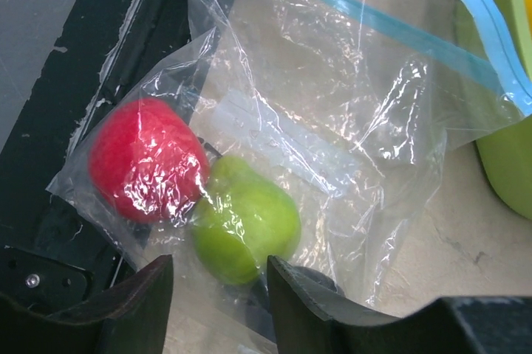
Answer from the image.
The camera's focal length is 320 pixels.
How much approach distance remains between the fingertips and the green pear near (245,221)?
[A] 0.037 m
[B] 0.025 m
[A] 0.037 m

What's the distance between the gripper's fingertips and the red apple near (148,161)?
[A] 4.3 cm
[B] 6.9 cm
[B] 6.9 cm

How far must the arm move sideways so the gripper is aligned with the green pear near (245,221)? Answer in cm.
1.5 cm right

